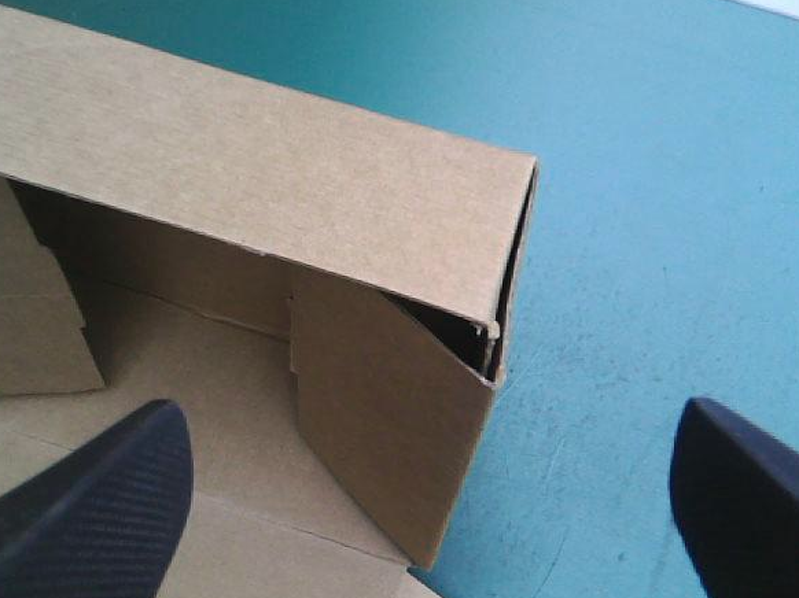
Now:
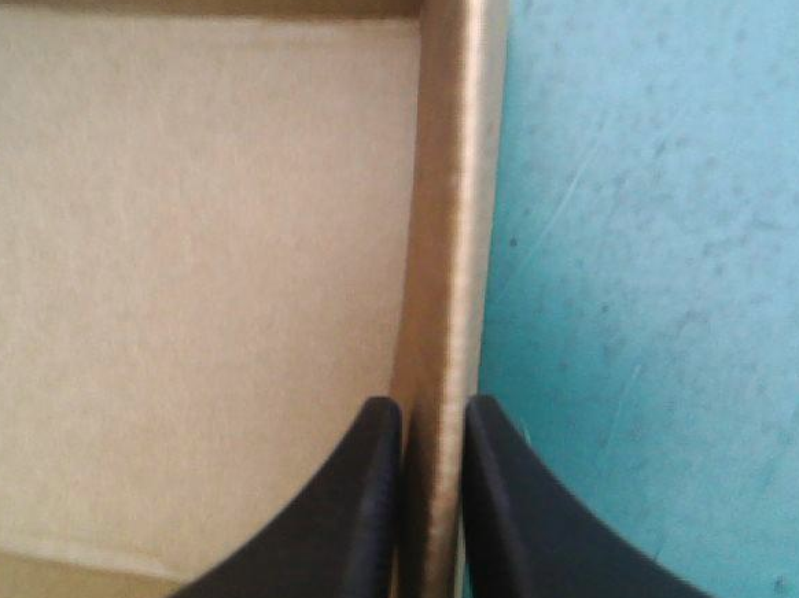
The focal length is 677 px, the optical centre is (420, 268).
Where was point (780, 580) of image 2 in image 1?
[625, 550]
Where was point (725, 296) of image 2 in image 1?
[605, 409]
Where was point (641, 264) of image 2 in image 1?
[569, 389]
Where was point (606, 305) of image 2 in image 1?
[552, 406]
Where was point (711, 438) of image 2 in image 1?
[596, 475]
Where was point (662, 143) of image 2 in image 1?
[581, 336]
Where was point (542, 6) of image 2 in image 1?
[533, 269]
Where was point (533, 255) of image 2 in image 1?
[520, 378]
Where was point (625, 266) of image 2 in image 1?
[562, 389]
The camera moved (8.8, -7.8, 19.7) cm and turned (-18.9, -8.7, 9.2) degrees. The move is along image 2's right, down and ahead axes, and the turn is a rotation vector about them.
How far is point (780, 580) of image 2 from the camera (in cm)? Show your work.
Same point in image 1: (625, 550)
Lens distortion: small
With the camera's turn undone = (625, 550) rotated by (18.9, 8.7, -9.2) degrees = (750, 279)
Parallax in y = 279 - 580 = -301 px
Pixels from centre = 279 - 268 = 11 px
Depth = (focal length * move down - pixels from centre * move ahead) / parallax = (677 * (-7.8) - 11 * 19.7) / (-301) = (-5280.6 - 216.7) / (-301) = -5497.3 / (-301) = 18.3 cm
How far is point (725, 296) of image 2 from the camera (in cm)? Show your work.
Same point in image 1: (605, 409)
Lens distortion: small
With the camera's turn undone = (605, 409) rotated by (18.9, 8.7, -9.2) degrees = (723, 144)
Parallax in y = 144 - 296 = -152 px
Pixels from centre = 144 - 268 = -124 px
Depth = (focal length * move down - pixels from centre * move ahead) / parallax = (677 * (-7.8) - (-124) * 19.7) / (-152) = (-5280.6 - (-2442.8)) / (-152) = -2837.8 / (-152) = 18.7 cm
